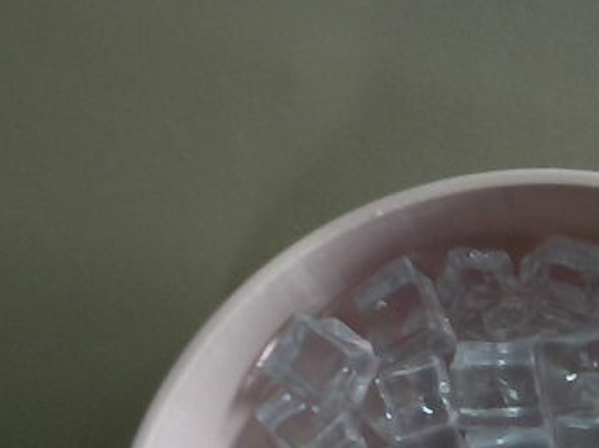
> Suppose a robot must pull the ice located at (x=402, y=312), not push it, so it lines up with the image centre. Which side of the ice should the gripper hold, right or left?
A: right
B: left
B
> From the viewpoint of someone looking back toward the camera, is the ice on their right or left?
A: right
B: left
B
